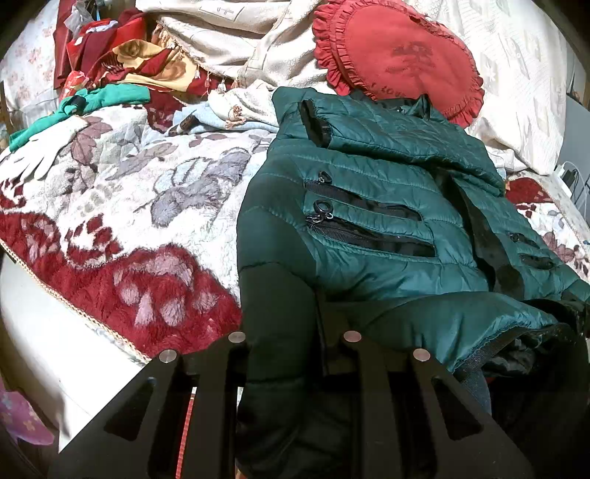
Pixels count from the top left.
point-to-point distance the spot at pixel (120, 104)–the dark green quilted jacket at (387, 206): 21 inches
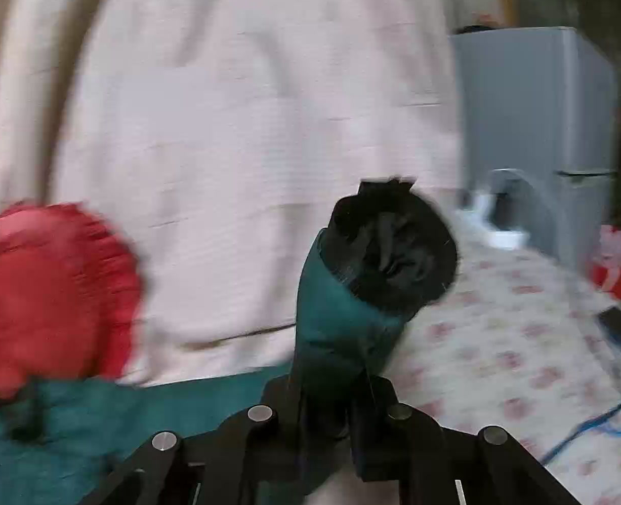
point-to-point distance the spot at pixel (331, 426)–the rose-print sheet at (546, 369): 12 inches
